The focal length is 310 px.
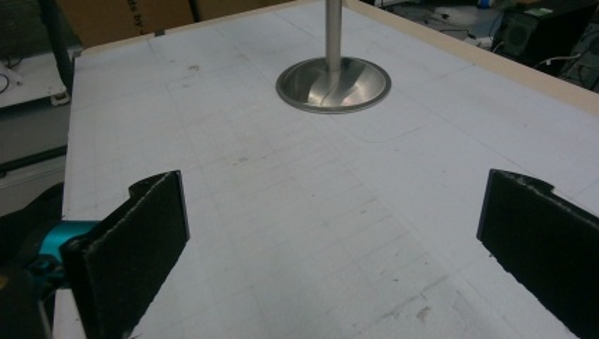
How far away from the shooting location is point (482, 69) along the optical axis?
0.400 m

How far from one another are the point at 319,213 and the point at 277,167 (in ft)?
0.223

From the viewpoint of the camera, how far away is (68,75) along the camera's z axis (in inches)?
18.36

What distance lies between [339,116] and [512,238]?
28.1 centimetres

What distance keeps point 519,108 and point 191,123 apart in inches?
14.42

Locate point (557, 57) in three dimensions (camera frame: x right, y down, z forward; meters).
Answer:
(1.157, -0.502, 1.371)

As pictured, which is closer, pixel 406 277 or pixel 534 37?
pixel 406 277

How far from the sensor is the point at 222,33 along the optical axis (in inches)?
21.88

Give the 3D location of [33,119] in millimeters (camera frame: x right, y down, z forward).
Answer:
(-1387, -257, 1585)

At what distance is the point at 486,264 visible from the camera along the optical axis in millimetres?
206

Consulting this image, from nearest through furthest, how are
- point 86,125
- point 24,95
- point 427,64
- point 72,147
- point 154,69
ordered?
point 72,147 → point 86,125 → point 427,64 → point 154,69 → point 24,95

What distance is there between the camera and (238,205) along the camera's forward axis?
0.259m

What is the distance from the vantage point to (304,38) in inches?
20.19

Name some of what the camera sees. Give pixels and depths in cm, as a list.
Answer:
- metal stand (332, 84): 38.0 cm

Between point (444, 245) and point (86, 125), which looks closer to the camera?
point (444, 245)

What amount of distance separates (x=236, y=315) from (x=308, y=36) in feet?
1.502

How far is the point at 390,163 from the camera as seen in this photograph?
28.4 centimetres

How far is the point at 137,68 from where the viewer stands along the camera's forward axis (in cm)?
47.1
